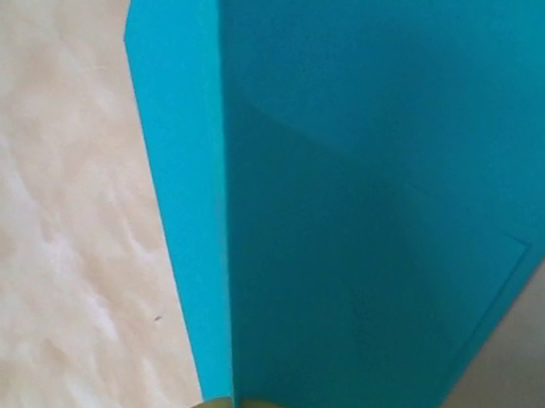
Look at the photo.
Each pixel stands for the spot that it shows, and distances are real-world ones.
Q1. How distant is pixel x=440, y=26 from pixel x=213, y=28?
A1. Somewhere around 4.2cm.

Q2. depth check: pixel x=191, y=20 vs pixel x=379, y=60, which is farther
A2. Pixel x=191, y=20, by depth.

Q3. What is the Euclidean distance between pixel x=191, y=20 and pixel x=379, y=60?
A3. Approximately 4.2cm.

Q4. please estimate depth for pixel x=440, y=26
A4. Roughly 8.3cm.

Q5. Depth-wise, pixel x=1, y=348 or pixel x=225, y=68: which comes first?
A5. The closer one is pixel x=225, y=68.

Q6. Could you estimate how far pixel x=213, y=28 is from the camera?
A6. Depth: 10.2cm.

